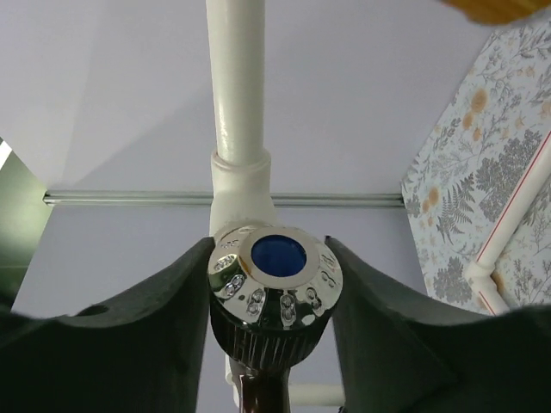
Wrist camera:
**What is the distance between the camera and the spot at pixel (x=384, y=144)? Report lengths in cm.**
75.9 centimetres.

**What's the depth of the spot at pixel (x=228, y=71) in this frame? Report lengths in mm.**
149 millimetres.

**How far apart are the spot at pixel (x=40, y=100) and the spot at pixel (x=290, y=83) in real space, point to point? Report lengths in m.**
0.475 metres.

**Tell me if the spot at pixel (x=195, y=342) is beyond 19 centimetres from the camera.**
No.

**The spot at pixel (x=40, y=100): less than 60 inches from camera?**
Yes.

